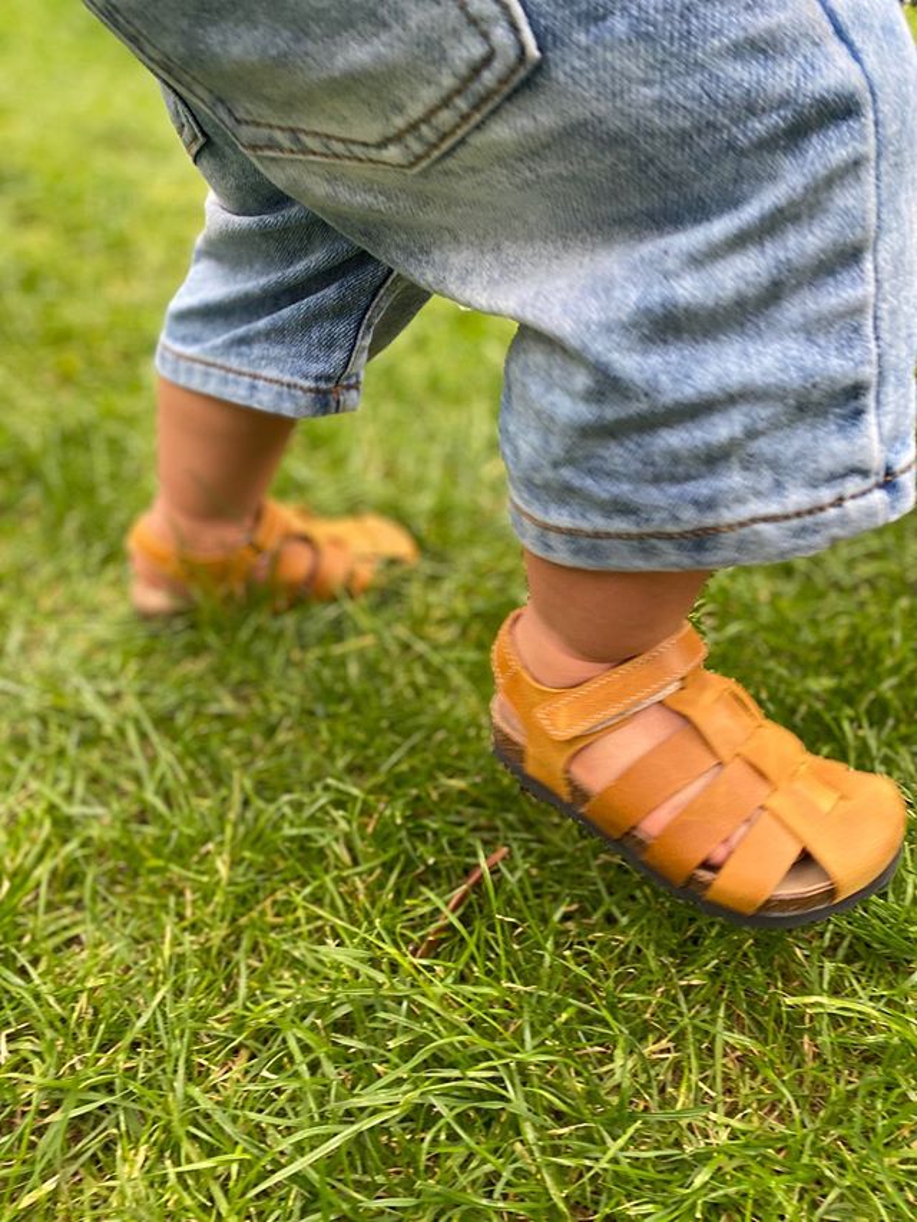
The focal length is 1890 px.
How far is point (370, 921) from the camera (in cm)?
59.5
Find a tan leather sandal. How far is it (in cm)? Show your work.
Position in the image: (761, 768)
Edge pixels: (495, 679), (887, 880)
Size in pixels = sqrt((887 - 495)^2 + (880 - 679)^2) = 441 px
Physical size: about 13.2 cm
Depth = focal length * physical size / size in pixels = 1890 * 13.2 / 441 = 56.6 cm
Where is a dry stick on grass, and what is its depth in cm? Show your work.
Position in the image: (459, 901)
Edge pixels: (414, 957), (503, 844)
Size in pixels = sqrt((503 - 414)^2 + (957 - 844)^2) = 144 px
Physical size: about 4.5 cm
Depth = focal length * physical size / size in pixels = 1890 * 4.5 / 144 = 59.1 cm
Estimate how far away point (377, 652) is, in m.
0.729
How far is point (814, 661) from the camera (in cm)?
67.6
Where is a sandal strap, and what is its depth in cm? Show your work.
Position in the image: (586, 699)
Edge pixels: (523, 722), (704, 653)
Size in pixels = sqrt((704 - 523)^2 + (722 - 653)^2) = 194 px
Physical size: about 5.8 cm
Depth = focal length * physical size / size in pixels = 1890 * 5.8 / 194 = 56.5 cm
